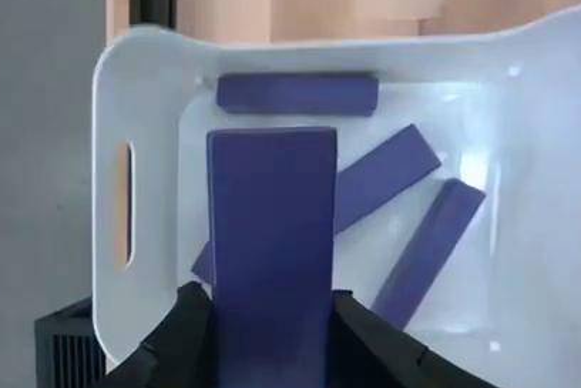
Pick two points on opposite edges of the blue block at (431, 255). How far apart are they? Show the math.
Physical size ≈ 1.9 cm
Edge pixels: (408, 241), (445, 263)
Apparent size = √((445 - 408)² + (263 - 241)²) = 43 px
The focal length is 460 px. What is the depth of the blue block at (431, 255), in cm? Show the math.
Depth = focal length · physical size / apparent size = 460 · 1.9 / 43 = 20.3 cm
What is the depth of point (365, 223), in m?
0.23
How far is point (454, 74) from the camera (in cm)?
20.8
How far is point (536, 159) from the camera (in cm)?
20.6
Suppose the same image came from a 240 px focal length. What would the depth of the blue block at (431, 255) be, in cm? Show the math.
Depth = focal length · physical size / apparent size = 240 · 1.9 / 43 = 10.6 cm
